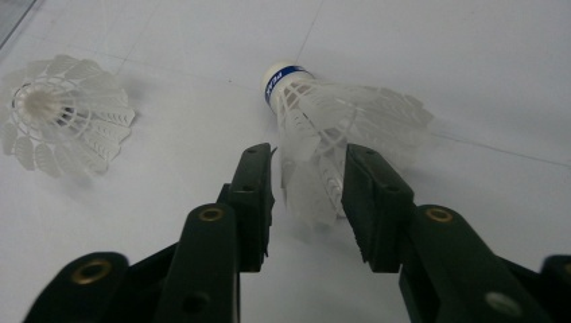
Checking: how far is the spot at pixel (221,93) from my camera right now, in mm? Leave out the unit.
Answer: 172
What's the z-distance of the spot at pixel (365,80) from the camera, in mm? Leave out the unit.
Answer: 155
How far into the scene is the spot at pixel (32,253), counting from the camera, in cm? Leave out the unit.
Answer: 16.6
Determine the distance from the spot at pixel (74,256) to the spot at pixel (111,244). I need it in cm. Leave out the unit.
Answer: 2.3
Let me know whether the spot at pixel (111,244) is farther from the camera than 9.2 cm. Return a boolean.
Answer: true
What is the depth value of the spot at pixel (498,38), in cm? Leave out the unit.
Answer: 14.6
